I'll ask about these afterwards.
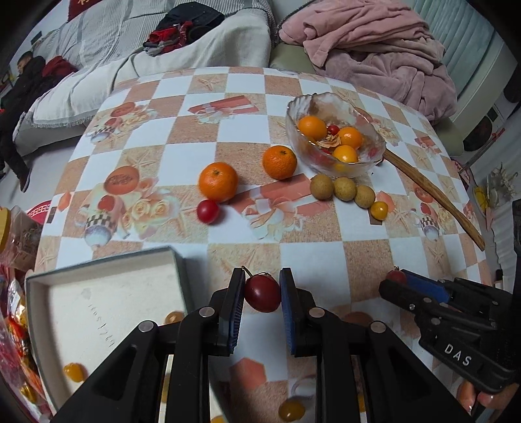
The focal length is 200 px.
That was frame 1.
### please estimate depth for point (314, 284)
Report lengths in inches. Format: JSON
{"result_in": 7}

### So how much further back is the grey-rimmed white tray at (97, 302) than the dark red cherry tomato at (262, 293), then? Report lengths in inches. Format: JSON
{"result_in": 1}

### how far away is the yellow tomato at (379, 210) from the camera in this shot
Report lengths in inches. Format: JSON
{"result_in": 8}

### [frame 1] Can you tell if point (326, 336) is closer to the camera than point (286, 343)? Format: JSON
{"result": true}

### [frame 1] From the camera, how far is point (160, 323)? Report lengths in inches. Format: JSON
{"result_in": 5}

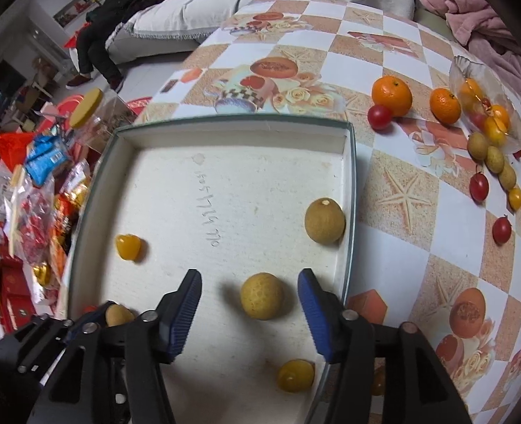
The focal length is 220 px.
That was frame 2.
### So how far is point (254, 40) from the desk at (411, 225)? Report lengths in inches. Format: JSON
{"result_in": 11}

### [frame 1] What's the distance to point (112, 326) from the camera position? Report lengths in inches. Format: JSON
{"result_in": 5}

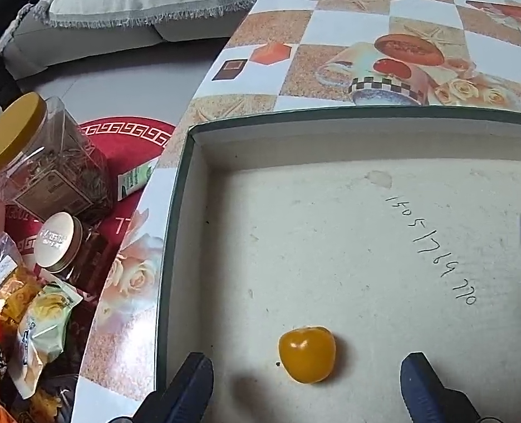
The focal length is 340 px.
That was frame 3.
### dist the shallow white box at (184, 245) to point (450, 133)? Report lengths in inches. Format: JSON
{"result_in": 5}

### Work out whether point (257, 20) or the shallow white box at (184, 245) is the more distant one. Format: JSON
{"result": "point (257, 20)"}

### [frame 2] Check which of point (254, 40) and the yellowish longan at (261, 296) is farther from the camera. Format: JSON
{"result": "point (254, 40)"}

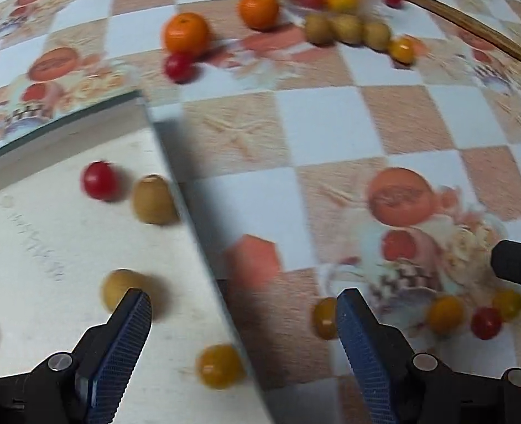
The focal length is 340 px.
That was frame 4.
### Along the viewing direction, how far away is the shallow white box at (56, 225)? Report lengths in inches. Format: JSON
{"result_in": 7}

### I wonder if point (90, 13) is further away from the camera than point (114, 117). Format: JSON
{"result": true}

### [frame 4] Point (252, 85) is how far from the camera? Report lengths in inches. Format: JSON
{"result_in": 9}

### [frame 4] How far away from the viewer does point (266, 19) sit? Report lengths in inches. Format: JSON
{"result_in": 10}

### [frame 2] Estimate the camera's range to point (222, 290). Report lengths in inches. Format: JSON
{"result_in": 5}

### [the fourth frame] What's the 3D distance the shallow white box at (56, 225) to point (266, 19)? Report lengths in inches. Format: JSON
{"result_in": 9}

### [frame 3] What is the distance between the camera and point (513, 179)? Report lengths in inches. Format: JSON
{"result_in": 6}

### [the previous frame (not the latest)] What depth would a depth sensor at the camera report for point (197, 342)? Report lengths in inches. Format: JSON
{"result_in": 5}

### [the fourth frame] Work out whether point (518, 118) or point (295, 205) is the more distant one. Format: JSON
{"result": "point (518, 118)"}

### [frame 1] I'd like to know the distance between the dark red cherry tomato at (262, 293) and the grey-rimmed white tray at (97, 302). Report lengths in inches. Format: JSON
{"result_in": 6}

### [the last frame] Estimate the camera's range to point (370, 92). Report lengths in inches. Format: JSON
{"result_in": 9}

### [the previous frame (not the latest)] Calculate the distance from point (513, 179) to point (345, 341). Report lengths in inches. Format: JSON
{"result_in": 5}

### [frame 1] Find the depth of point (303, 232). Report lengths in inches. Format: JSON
{"result_in": 8}

